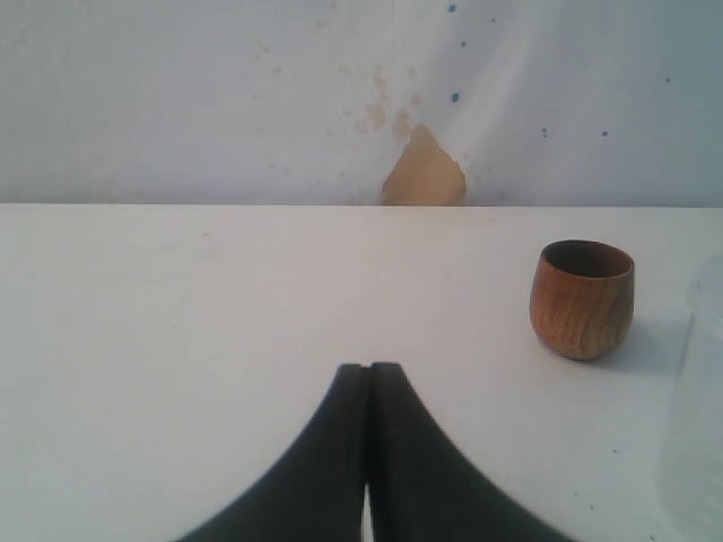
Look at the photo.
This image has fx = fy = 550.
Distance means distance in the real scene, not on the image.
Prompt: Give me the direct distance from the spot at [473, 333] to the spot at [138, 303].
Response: around 0.275 meters

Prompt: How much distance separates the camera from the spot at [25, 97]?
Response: around 0.650 meters

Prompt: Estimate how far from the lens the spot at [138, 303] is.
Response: around 0.466 meters

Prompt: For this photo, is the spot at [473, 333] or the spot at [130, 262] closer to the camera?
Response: the spot at [473, 333]

